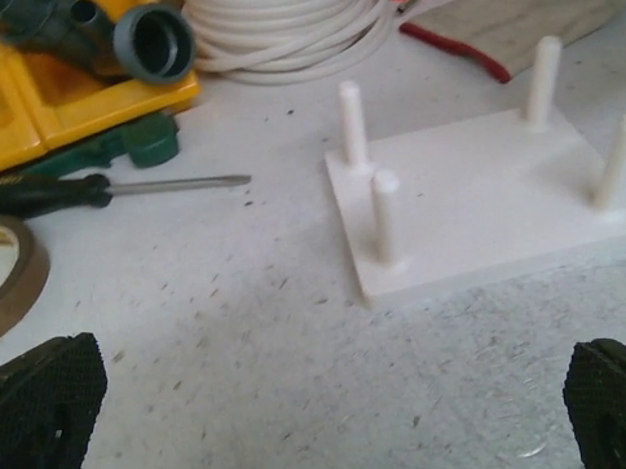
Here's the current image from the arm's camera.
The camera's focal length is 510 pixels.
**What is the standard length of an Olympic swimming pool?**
50 metres

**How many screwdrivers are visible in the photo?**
There is one screwdriver visible.

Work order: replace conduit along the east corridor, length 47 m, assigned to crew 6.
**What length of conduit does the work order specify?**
47 m

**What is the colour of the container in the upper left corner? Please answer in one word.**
Yellow

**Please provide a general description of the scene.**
The photo shows a speckled, light-coloured work surface with several workshop items on it. A white board with upright pegs lies on the right, while a hand tool, a roll of tape, a coil of pale cable or tubing and a bright container with fittings are gathered towards the left and the back. Two dark gripper fingers are visible at the lower edges.

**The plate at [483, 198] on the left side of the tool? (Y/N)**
N

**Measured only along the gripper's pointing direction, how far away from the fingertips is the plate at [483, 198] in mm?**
191 millimetres

